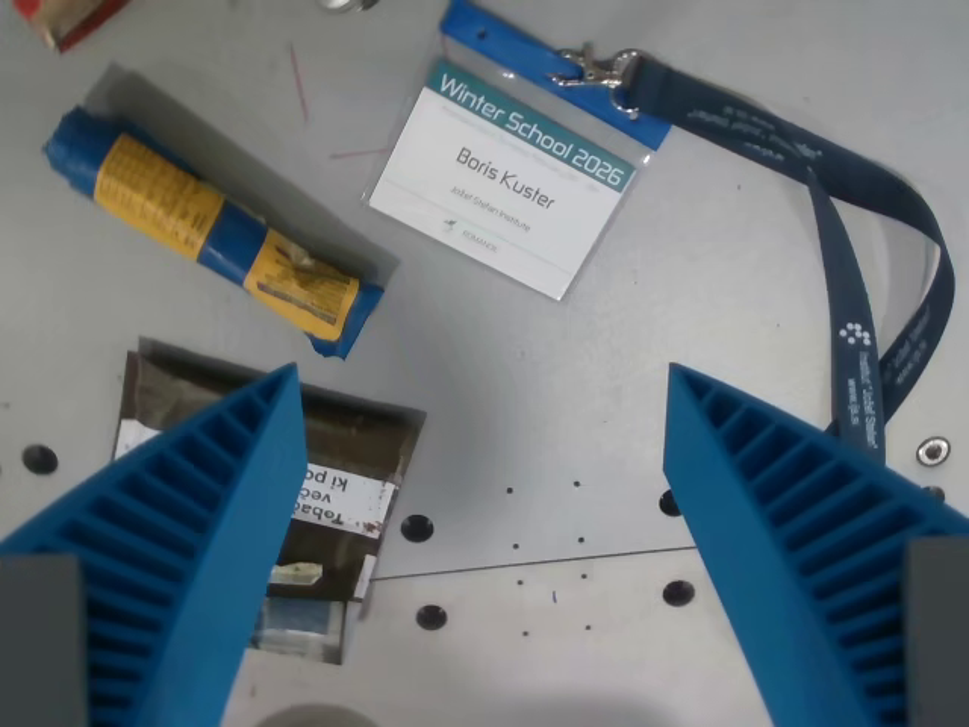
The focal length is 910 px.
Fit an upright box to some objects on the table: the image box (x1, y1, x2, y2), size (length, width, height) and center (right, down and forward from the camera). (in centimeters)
blue and yellow roll: [45, 108, 383, 357], [14.7, 3.4, 3.5], [-11.6, -5.9, 40.9] cm

